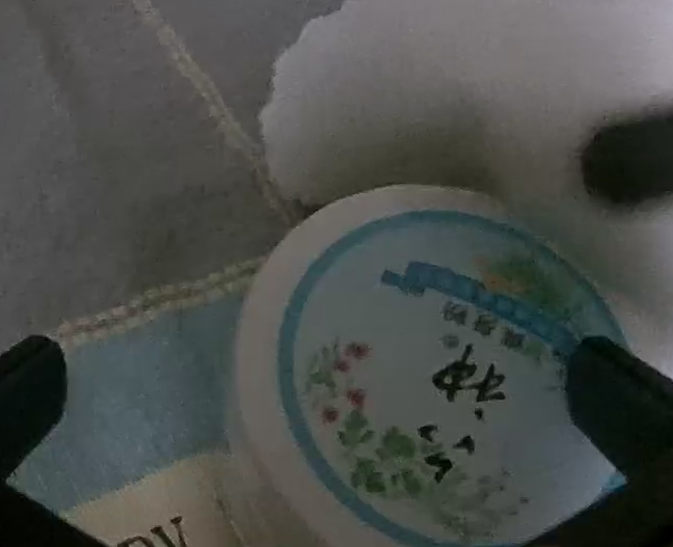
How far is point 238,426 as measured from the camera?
14.3cm

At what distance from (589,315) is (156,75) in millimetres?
165

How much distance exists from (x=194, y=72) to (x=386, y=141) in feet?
0.308

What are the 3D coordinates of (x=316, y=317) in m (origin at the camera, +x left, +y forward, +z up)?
(0.004, 0.153, -0.009)

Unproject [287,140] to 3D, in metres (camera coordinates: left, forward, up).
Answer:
(0.014, 0.221, 0.038)

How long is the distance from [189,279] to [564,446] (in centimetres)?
11.3

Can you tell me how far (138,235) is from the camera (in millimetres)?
216

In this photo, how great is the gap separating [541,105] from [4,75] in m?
0.174

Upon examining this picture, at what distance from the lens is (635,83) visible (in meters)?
0.152

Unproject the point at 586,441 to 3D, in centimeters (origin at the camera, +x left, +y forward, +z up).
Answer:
(-5.0, 14.8, -3.5)

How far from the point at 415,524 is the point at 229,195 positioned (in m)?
0.129

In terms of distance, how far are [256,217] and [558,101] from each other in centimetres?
10.1

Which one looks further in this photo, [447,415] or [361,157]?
[361,157]

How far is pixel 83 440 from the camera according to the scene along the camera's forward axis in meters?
0.181

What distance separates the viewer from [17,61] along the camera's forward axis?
0.240 meters

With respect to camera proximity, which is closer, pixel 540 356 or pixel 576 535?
pixel 576 535

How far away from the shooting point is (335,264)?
161mm

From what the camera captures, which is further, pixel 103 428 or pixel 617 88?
pixel 103 428

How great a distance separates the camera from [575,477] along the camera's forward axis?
0.472 feet

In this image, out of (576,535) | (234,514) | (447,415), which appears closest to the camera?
(576,535)

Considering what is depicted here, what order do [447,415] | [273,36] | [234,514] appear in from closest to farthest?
[447,415] < [234,514] < [273,36]

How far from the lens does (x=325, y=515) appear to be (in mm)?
131

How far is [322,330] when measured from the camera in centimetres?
15.1
